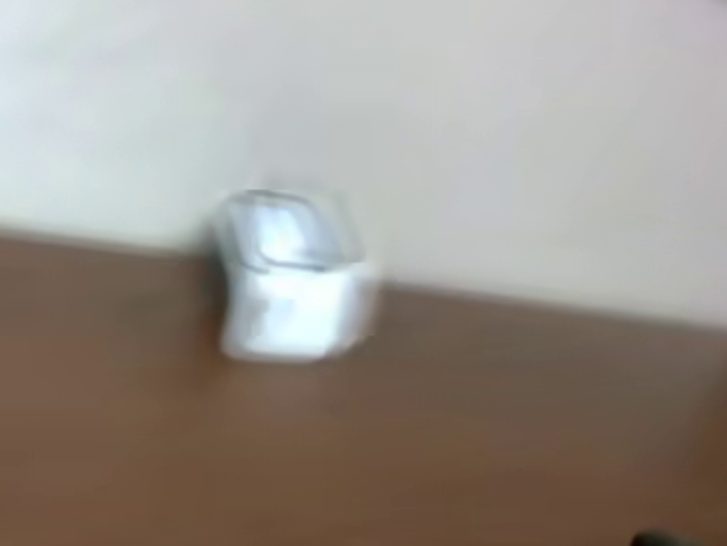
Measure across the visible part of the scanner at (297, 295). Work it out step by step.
True span ≈ 13.0 cm
Opposite edges: (293, 195), (300, 362)
Apparent span = √((300 − 293)² + (362 − 195)²) = 167 px
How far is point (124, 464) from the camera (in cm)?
38.9
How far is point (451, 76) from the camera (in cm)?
64.6
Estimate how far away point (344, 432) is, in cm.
47.9
